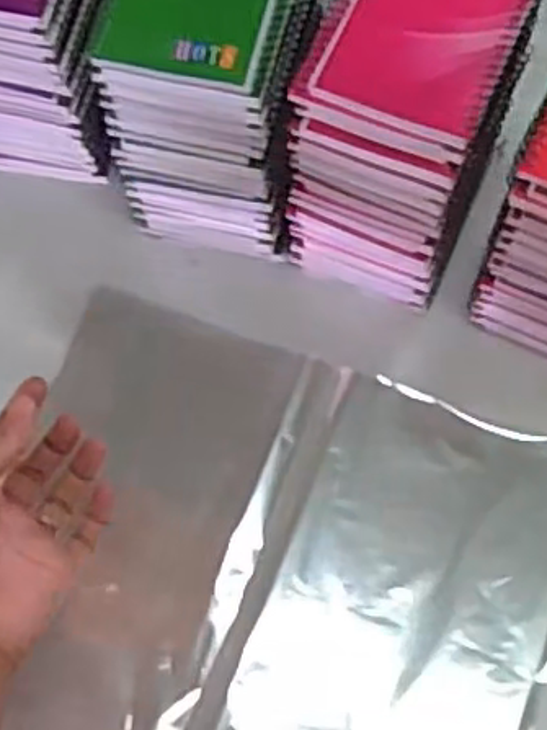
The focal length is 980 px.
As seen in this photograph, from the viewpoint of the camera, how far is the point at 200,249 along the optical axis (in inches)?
24.65

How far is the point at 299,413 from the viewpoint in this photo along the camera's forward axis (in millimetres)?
578

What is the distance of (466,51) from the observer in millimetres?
472

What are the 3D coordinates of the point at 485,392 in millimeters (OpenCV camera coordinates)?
(126, 17, 571)

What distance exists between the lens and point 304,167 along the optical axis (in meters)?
0.53

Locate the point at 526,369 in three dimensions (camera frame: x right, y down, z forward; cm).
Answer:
(15.1, 0.3, 57.5)

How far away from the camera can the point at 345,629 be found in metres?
0.53

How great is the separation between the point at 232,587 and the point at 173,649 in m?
0.05

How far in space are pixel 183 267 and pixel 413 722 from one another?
30.1 cm

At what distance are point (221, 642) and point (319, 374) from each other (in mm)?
163

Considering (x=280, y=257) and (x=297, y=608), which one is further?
(x=280, y=257)

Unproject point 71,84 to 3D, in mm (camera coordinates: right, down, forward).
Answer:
(-109, -153, 555)

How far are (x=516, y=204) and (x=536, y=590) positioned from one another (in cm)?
21.5

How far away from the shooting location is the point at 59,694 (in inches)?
20.76

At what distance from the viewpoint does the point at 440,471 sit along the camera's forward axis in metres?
0.56

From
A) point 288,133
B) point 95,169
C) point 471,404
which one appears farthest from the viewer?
point 95,169

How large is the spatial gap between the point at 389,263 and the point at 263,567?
189 millimetres

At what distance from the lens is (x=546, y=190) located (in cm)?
45.9

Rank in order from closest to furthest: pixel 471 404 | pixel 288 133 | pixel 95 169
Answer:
pixel 288 133 < pixel 471 404 < pixel 95 169

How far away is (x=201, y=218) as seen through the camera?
0.60 metres

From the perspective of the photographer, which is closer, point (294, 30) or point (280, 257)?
point (294, 30)
